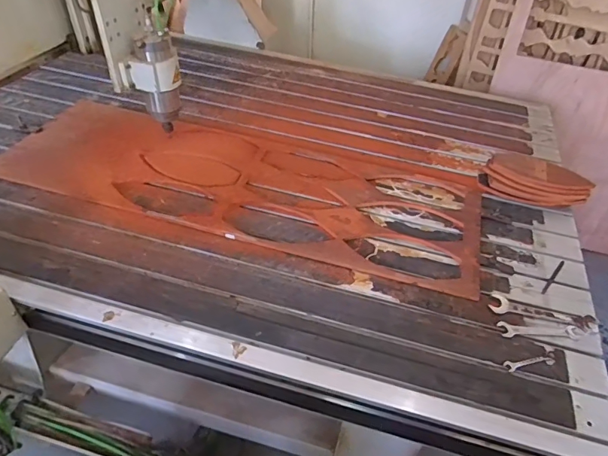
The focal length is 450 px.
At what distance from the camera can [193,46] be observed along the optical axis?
79.73 inches

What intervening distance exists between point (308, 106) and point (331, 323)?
998mm

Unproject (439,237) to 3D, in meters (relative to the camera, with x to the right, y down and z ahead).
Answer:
(0.375, 0.026, 1.212)

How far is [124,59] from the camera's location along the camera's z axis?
123.8cm

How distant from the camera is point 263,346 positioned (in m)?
0.942

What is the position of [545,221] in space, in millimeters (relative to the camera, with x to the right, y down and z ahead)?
(714, -19, 1267)

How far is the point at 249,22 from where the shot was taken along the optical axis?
2.033 metres

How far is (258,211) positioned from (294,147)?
0.343 meters

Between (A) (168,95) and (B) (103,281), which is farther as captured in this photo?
(A) (168,95)

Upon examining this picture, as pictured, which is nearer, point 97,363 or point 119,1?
point 119,1

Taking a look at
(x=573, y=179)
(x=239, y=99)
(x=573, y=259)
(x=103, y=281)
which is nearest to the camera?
(x=103, y=281)

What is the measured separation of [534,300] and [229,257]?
76.1cm

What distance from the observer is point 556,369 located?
0.915 metres

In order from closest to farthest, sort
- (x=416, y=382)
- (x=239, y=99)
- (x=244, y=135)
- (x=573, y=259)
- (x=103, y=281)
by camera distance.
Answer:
(x=416, y=382), (x=103, y=281), (x=573, y=259), (x=244, y=135), (x=239, y=99)

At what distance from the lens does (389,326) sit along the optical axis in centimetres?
98.7

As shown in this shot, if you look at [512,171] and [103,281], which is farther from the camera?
[512,171]

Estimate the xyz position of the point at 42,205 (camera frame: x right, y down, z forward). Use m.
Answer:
(-0.692, -0.059, 1.234)

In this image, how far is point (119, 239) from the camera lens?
3.842 ft

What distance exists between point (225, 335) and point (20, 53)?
32.95 inches

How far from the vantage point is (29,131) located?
147.6 centimetres

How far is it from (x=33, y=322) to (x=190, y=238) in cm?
39.7

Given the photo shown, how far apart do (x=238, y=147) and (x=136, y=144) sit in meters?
0.308

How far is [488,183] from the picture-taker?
136.0 centimetres
